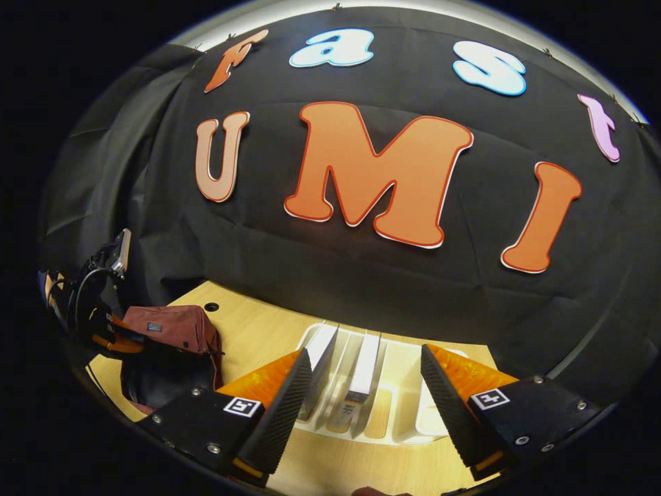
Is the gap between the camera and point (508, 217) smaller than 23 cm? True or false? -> False
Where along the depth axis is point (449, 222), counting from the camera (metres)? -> 0.391 m
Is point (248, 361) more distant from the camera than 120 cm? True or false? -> False
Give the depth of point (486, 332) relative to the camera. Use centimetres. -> 52.0 cm
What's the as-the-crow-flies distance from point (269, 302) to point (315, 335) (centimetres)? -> 44.5 cm
